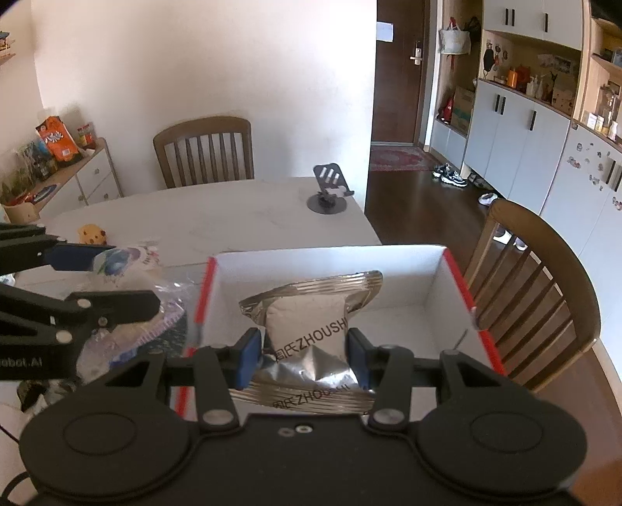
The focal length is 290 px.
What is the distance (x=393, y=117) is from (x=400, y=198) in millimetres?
1224

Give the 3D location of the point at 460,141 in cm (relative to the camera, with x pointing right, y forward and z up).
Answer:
(142.3, 218.6, 113.1)

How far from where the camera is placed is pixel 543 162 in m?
1.297

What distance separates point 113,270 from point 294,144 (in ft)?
4.162

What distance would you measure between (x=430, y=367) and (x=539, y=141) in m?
2.078

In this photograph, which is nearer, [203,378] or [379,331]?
[203,378]

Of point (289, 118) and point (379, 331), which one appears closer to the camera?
point (379, 331)

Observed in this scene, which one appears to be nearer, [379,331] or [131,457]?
[131,457]

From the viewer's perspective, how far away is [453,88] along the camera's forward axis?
2178mm

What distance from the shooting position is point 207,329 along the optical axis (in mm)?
265

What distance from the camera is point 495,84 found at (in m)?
1.518

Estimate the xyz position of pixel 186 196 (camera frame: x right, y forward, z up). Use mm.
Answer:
(-284, 646, 168)

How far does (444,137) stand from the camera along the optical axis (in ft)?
7.938

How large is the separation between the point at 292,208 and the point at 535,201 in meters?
1.813

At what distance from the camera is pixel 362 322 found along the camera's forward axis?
37.9 cm

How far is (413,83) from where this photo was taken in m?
2.417

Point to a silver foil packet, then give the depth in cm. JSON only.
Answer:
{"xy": [311, 323], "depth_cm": 14.2}

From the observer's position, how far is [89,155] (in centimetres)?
97.2
